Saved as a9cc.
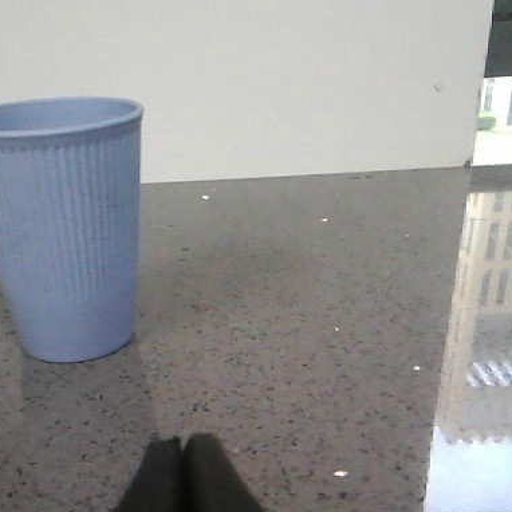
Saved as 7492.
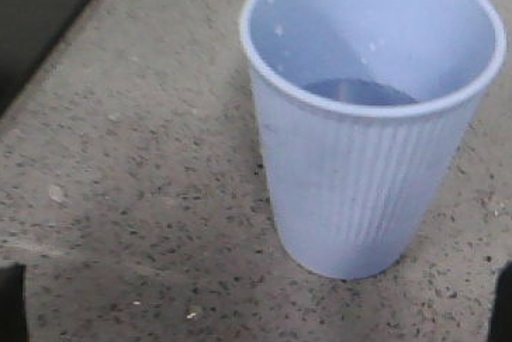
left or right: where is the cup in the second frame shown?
right
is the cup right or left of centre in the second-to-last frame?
left
